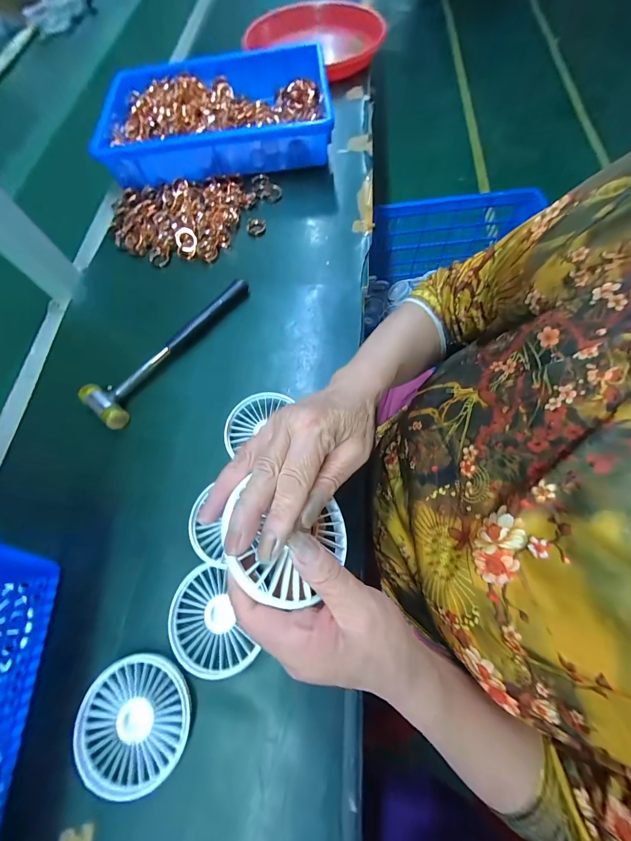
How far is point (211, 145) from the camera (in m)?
0.49
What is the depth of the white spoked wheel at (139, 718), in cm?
25.2
